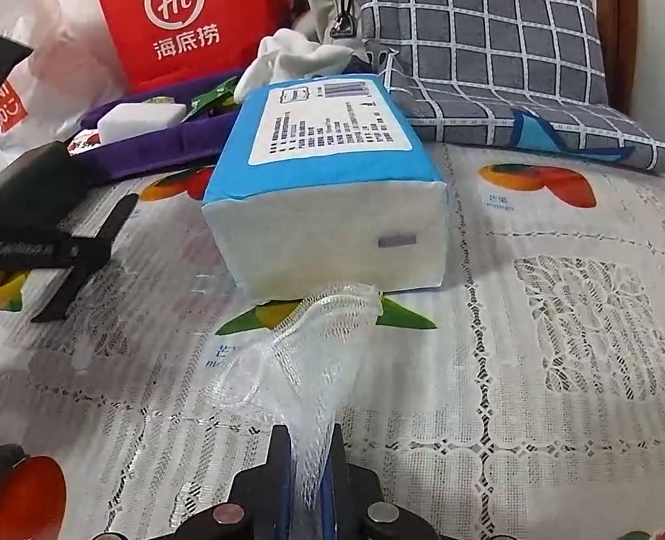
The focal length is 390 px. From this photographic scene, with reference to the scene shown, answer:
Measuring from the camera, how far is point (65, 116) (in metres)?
0.44

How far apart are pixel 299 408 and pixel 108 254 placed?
17.0 centimetres

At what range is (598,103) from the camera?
33.2 cm

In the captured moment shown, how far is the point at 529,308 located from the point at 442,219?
55mm

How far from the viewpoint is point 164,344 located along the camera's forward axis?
15.7 centimetres

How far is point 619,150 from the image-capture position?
249 mm

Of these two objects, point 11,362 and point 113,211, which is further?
point 113,211

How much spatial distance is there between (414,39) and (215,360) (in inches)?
14.22

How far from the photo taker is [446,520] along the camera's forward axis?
94 mm

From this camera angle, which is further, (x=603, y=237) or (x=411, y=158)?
(x=603, y=237)

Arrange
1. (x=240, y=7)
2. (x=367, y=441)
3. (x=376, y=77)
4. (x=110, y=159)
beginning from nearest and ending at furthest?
1. (x=367, y=441)
2. (x=376, y=77)
3. (x=110, y=159)
4. (x=240, y=7)

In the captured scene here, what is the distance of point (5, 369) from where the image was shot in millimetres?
157

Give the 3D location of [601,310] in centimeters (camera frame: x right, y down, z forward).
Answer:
(12.3, 1.2, 14.8)

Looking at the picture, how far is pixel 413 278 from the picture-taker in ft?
0.54

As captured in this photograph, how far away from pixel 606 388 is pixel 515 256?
0.08 m

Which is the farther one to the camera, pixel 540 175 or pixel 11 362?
pixel 540 175

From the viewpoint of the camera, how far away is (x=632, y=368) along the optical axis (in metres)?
0.12

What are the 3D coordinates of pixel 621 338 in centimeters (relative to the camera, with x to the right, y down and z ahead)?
(12.7, 2.3, 13.5)

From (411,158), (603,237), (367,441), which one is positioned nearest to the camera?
(367,441)

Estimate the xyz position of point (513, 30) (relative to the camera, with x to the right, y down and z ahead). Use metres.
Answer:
(0.192, -0.263, 0.329)

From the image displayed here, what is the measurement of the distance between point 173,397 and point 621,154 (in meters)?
0.35

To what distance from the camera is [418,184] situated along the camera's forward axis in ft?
0.44

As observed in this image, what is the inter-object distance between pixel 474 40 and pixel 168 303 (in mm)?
379
